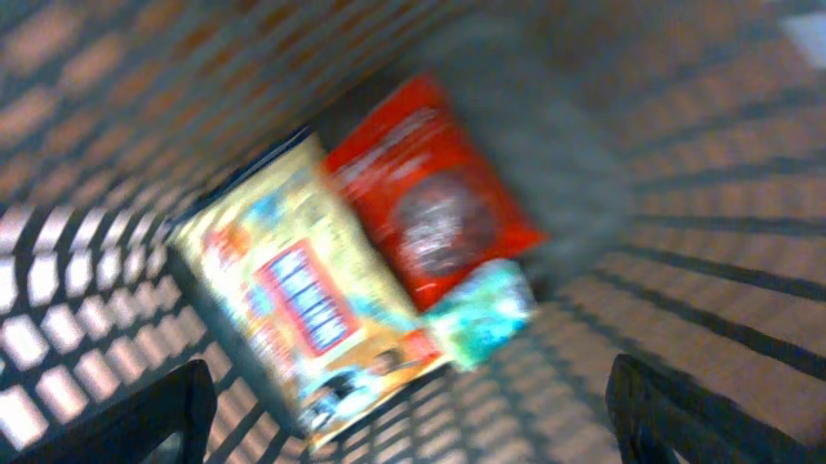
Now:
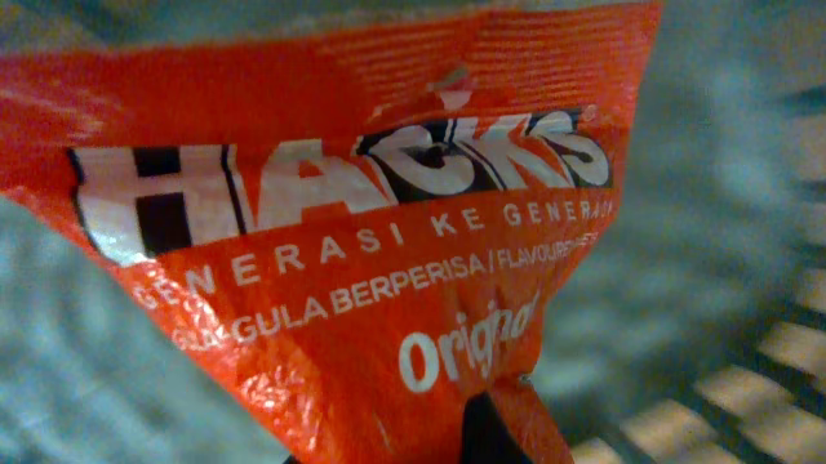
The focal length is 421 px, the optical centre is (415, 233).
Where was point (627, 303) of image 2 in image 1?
[546, 231]
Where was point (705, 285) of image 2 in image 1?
[584, 218]
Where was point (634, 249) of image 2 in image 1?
[543, 202]
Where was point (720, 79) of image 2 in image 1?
[563, 121]
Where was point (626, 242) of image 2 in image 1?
[538, 199]
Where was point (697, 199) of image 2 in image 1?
[568, 175]
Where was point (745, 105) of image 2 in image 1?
[577, 130]
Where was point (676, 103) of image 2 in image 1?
[547, 133]
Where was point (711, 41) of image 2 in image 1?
[555, 106]
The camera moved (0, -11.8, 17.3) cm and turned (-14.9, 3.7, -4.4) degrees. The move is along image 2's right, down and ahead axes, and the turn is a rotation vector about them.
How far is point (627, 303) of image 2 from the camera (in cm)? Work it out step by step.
Match in image 1: (546, 231)
Lens distortion: small
Corrected for the turn = (546, 231) rotated by (14.9, -3.7, 4.4) degrees = (524, 129)
Parallax in y = 129 − 303 = -174 px
Pixels from centre = 129 − 233 = -104 px
Depth = (focal length × move down − pixels from centre × move ahead) ÷ parallax = (421 × (-11.8) − (-104) × 17.3) ÷ (-174) = (-4967.8 − (-1799.2)) ÷ (-174) = -3168.6 ÷ (-174) = 18.2 cm
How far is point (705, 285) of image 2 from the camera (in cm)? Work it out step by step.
Match in image 1: (584, 218)
Lens distortion: small
Corrected for the turn = (584, 218) rotated by (14.9, -3.7, 4.4) degrees = (564, 119)
Parallax in y = 119 − 285 = -166 px
Pixels from centre = 119 − 233 = -114 px
Depth = (focal length × move down − pixels from centre × move ahead) ÷ parallax = (421 × (-11.8) − (-114) × 17.3) ÷ (-166) = (-4967.8 − (-1972.2)) ÷ (-166) = -2995.6 ÷ (-166) = 18.0 cm
